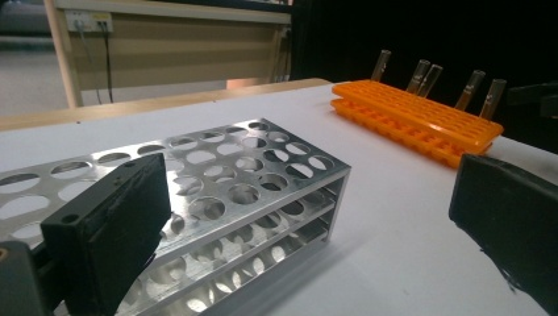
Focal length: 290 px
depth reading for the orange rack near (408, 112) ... 42.7cm
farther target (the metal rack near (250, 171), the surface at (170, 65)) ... the surface at (170, 65)
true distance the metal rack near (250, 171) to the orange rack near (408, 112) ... 33.2cm
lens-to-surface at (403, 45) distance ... 117.5cm
